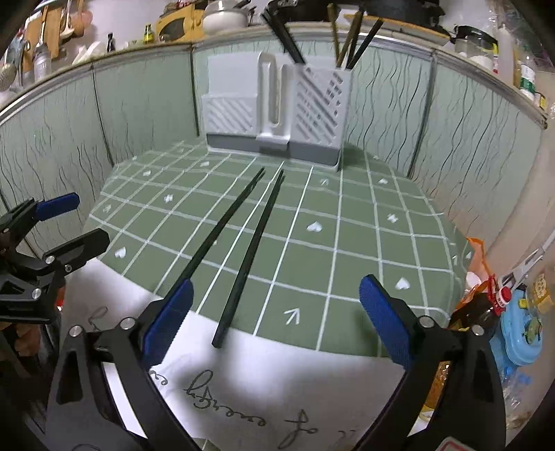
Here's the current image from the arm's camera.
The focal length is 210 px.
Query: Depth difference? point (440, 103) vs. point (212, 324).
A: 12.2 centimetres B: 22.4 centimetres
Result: B
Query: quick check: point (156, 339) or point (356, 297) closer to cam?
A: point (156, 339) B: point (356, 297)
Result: A
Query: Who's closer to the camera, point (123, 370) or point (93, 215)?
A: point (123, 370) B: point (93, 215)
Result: A
